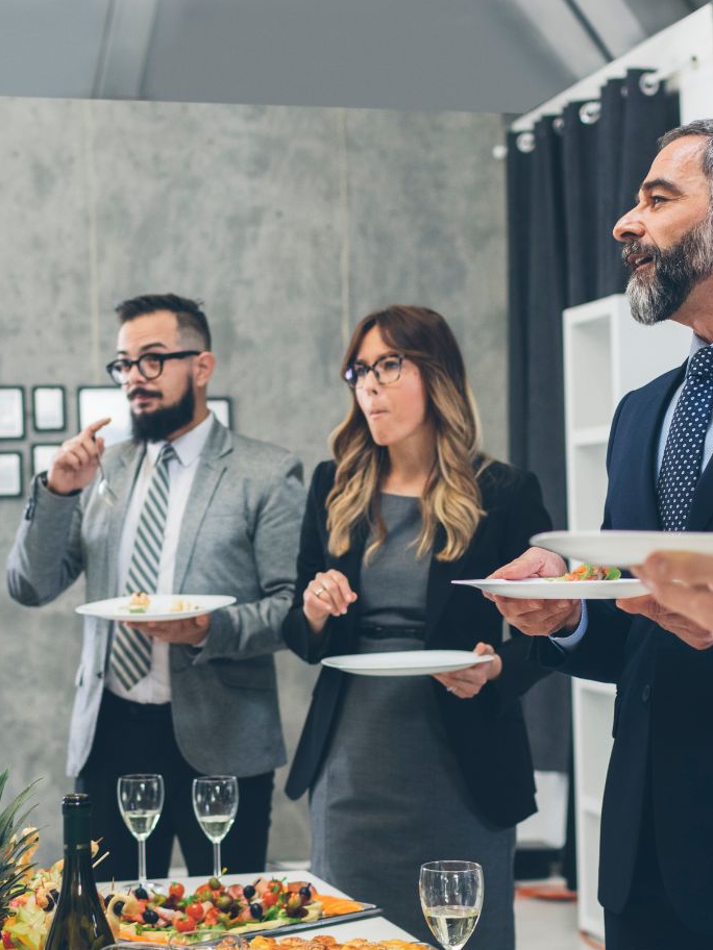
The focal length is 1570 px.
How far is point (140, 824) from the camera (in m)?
2.36
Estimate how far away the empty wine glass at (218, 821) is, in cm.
238.9
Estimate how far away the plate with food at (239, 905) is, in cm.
225.4
